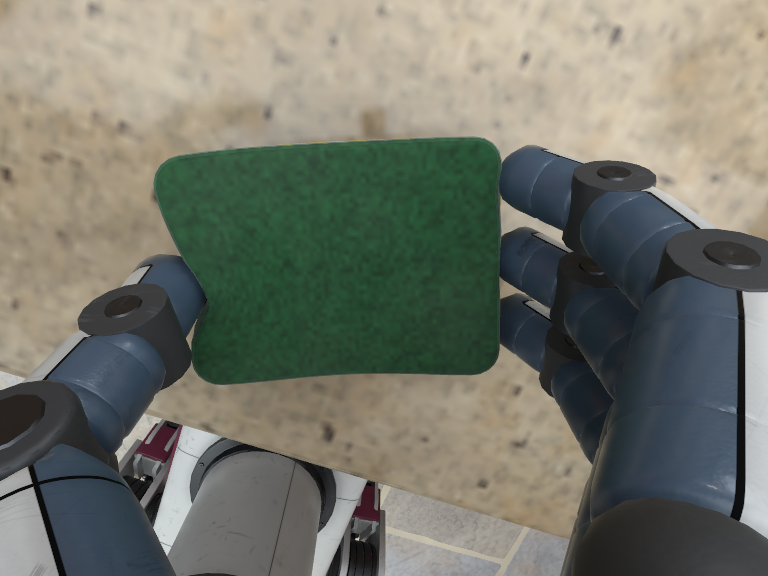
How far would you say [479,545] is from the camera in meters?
1.410

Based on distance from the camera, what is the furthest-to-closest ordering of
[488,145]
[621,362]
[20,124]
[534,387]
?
[534,387], [20,124], [488,145], [621,362]

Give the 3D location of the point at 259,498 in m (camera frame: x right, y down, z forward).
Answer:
(-0.140, 0.236, 0.537)

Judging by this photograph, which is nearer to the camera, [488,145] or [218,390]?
[488,145]

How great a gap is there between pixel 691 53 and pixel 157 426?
0.909m

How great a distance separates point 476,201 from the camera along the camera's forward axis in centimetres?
12.0

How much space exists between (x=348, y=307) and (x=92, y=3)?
0.141 m

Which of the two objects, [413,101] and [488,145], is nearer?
[488,145]

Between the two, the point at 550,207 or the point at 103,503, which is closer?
the point at 103,503

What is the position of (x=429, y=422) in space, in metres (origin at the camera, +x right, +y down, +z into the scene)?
(0.021, 0.062, 0.220)

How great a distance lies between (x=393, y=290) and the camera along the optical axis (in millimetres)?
131

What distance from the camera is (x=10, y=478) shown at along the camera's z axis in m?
0.072

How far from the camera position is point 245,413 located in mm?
217

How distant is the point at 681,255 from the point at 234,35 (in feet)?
0.530

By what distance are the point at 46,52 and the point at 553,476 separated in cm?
27.3

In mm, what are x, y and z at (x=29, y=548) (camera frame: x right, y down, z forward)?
(-47, 34, 63)

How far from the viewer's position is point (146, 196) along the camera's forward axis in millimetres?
186

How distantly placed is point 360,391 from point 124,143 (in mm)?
137

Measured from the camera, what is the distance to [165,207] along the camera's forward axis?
120mm

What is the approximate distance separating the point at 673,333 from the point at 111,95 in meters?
0.193

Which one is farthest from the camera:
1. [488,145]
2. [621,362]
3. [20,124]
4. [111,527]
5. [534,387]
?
[534,387]

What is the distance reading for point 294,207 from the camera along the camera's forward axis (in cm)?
12.4

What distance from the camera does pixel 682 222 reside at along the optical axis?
3.19 inches
